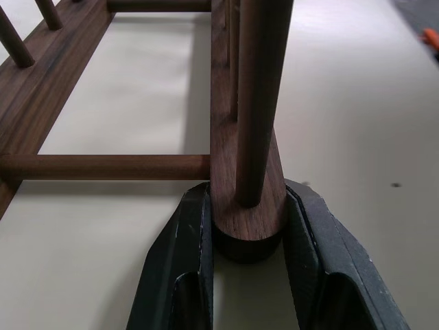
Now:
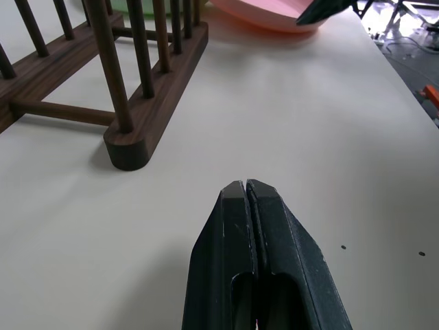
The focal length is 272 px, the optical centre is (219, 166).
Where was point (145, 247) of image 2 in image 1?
[77, 205]
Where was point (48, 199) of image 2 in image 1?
out of view
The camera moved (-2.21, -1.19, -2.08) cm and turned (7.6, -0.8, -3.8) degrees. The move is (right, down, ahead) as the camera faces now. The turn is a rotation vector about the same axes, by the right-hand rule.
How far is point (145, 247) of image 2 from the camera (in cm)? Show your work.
Same point in image 1: (77, 205)
Lens distortion: small
Without the rotation = (77, 205) rotated by (-7.6, 0.8, 3.8) degrees = (75, 233)
Parallax in x = 75 − 145 = -70 px
Pixels from centre = 75 − 219 = -144 px
Depth = (focal length × move right − pixels from centre × move ahead) ÷ parallax = (272 × (-2.21) − (-144) × (-2.08)) ÷ (-70) = (-601.12 − 299.52) ÷ (-70) = -900.64 ÷ (-70) = 12.9 cm
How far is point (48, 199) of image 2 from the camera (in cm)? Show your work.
Same point in image 1: out of view, so can't triangulate
Estimated depth ≈ 14.2 cm
